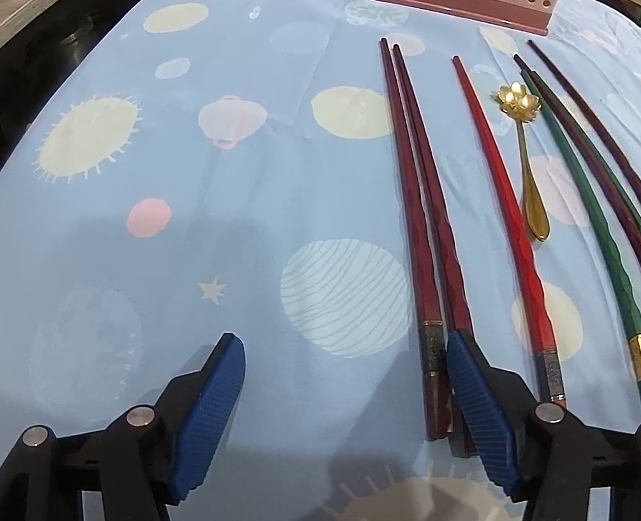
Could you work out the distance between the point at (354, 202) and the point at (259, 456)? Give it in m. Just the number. 0.104
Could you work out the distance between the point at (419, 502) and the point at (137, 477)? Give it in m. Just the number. 0.084
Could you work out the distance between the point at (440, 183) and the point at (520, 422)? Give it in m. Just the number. 0.119
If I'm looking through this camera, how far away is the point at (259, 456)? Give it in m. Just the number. 0.109
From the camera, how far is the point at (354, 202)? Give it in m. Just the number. 0.161
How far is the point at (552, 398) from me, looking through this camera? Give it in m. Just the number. 0.116
